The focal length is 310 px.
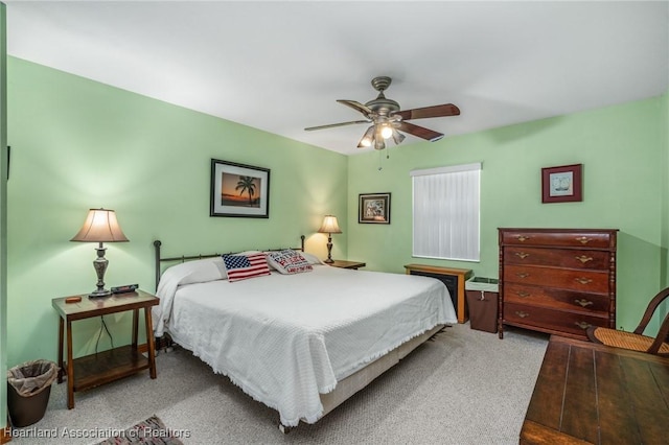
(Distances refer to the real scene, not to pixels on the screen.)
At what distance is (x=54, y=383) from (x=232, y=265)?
1.62 metres

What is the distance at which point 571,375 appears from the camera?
1.28 meters

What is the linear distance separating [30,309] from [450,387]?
339 centimetres

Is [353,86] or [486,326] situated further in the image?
[486,326]

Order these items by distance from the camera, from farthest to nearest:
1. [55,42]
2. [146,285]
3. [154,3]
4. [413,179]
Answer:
[413,179] → [146,285] → [55,42] → [154,3]

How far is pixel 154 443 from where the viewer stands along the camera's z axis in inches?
69.6

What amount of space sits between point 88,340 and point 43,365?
508 millimetres

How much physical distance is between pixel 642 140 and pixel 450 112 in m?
2.34

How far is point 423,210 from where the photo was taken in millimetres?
4656

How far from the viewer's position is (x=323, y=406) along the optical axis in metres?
1.81

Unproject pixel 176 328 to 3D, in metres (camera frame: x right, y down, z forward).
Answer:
(-1.40, 0.94, 2.70)

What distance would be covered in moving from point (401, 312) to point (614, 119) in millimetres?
3092

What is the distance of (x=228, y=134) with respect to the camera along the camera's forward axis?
377 centimetres

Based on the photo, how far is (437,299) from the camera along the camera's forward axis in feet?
10.0

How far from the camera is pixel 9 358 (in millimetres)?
2355

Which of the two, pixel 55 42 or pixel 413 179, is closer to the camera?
pixel 55 42

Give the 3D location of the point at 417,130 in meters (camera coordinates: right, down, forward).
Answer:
(0.76, -0.85, 2.80)

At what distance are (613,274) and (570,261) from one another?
33 cm

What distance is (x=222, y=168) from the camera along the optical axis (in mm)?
3684

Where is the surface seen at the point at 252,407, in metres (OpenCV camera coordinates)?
(-0.57, 1.28, 2.12)

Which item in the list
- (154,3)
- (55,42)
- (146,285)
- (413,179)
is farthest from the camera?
(413,179)

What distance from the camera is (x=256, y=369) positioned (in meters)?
1.88

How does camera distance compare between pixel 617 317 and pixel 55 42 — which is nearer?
pixel 55 42
